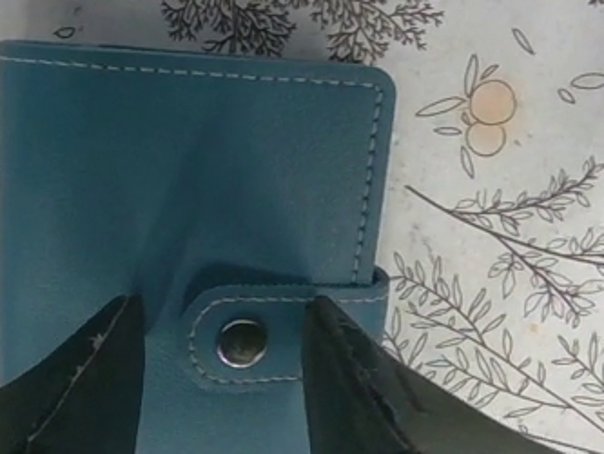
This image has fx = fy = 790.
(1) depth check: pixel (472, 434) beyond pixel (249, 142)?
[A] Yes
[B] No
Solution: [B]
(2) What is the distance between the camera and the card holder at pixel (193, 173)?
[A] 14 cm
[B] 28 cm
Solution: [A]
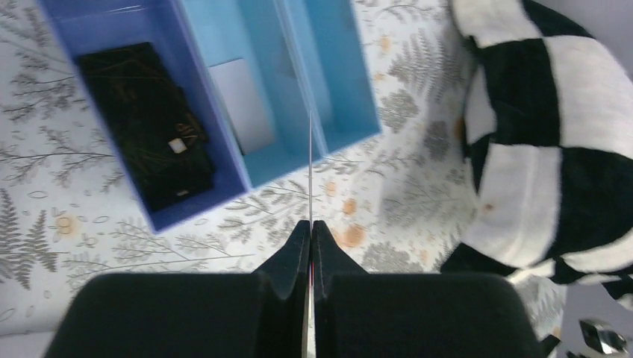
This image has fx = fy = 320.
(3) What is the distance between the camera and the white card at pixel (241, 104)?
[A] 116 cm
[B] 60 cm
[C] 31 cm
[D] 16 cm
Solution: [C]
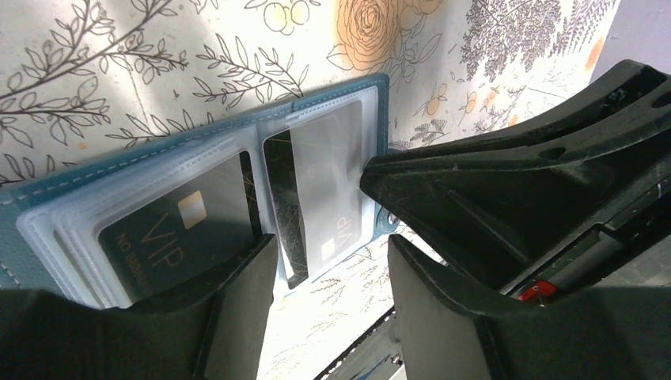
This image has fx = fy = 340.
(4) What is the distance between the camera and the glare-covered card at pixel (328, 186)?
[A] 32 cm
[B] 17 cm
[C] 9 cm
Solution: [B]
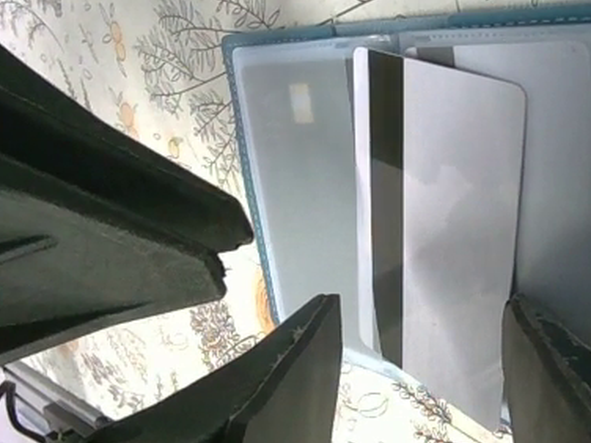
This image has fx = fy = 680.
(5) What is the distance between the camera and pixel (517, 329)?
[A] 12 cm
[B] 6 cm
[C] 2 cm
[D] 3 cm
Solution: [A]
